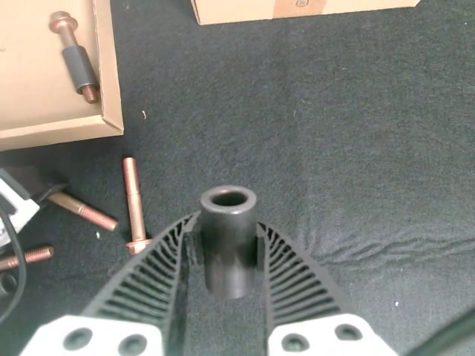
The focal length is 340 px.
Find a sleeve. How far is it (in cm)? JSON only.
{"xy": [229, 248], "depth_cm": 11.7}
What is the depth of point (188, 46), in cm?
26.8
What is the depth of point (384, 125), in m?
0.26
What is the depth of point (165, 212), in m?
0.26
